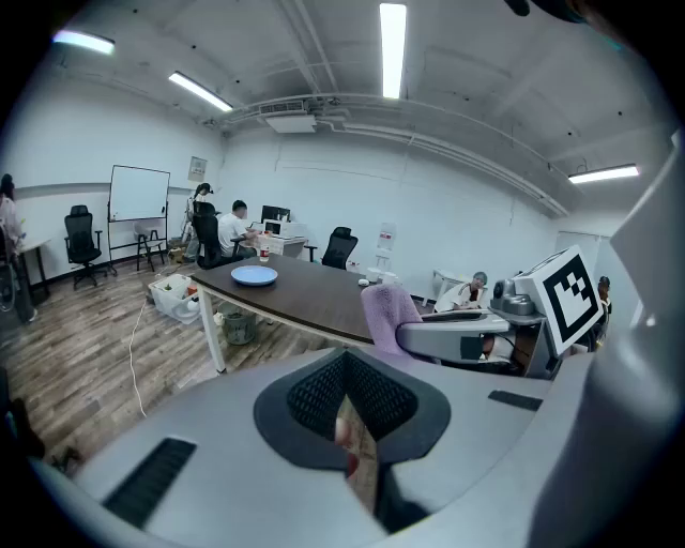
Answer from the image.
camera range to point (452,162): 9.0 feet
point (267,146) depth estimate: 10.8 feet
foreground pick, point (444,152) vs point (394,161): Point (444,152)
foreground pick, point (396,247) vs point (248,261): Point (248,261)
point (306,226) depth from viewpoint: 11.2 feet
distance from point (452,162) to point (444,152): 1.9 feet
